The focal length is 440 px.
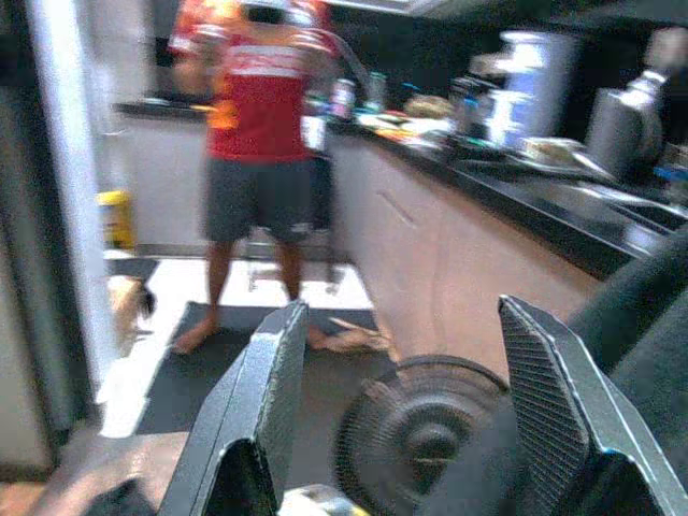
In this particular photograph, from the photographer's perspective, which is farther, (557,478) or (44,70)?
(44,70)

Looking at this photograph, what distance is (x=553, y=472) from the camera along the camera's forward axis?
77 mm

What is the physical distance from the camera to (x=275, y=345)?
86 mm

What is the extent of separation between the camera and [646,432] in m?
0.07

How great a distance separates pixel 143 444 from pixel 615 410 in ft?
4.20

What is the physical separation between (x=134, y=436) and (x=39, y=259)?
0.52 m

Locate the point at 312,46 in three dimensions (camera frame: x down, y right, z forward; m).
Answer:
(-0.635, -0.101, 1.317)

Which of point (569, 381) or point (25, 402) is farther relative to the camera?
point (25, 402)

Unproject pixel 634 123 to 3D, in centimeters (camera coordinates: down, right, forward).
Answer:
(-32.1, 69.1, 103.8)

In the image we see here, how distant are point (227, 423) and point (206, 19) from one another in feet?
4.76

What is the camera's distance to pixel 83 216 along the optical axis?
1050 millimetres

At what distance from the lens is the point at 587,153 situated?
1.18 m

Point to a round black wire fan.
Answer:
(413,431)

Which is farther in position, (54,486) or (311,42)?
(311,42)

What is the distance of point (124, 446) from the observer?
1.11 metres

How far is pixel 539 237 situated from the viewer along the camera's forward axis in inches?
34.02

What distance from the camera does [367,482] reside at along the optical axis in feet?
2.36

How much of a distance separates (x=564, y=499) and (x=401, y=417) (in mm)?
693
